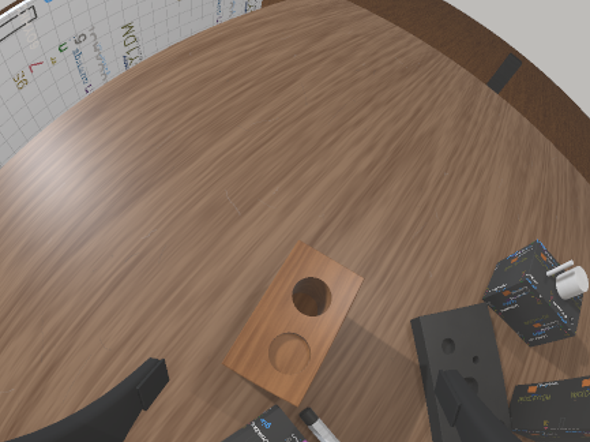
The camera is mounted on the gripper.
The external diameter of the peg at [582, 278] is 2.5 centimeters.
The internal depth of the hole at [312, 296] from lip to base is 3.3 centimeters.
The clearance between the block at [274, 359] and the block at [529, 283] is 15.4 centimeters.
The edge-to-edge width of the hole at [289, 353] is 2.2 centimeters.
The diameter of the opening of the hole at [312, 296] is 2.2 centimeters.
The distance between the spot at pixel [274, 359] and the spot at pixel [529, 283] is 21.3 centimeters.
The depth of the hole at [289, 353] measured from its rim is 0.3 centimeters.
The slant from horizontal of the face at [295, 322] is 0°.
